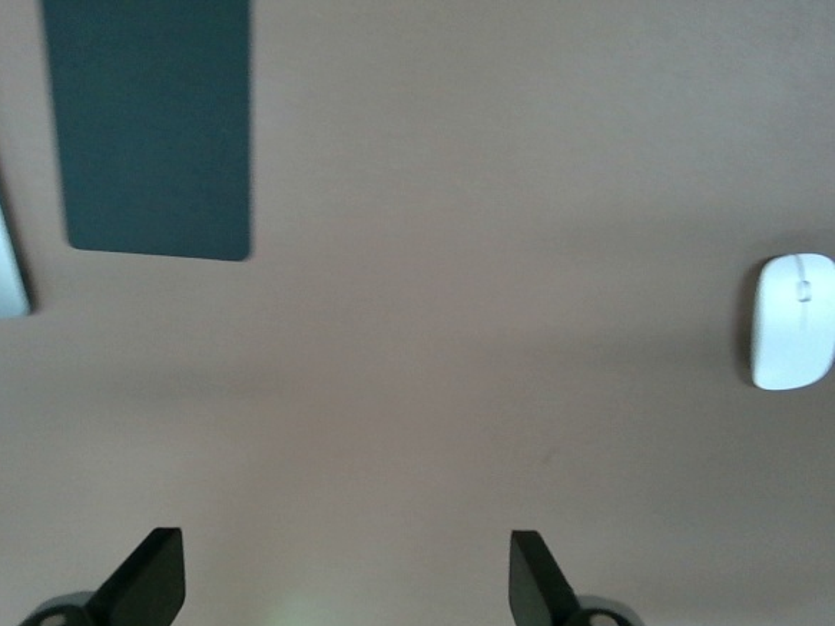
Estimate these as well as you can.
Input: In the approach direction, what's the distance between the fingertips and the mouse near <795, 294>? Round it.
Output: Something like 0.27m.
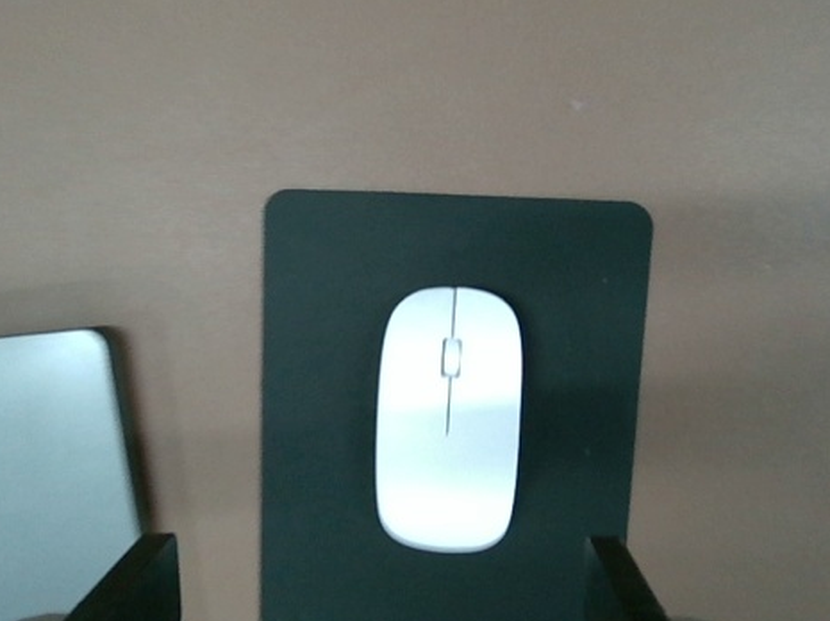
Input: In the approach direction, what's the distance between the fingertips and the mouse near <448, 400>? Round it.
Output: Something like 0.12m.
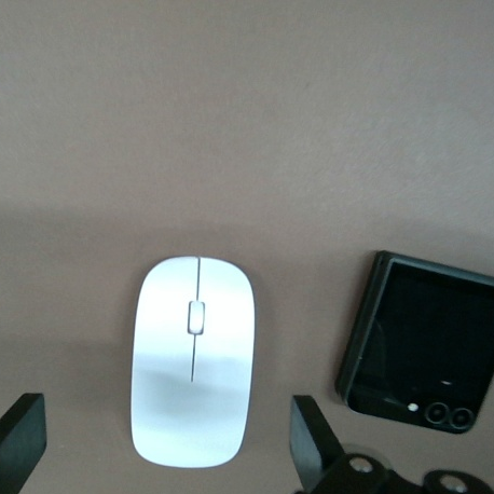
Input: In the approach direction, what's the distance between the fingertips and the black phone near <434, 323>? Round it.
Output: Something like 0.04m.
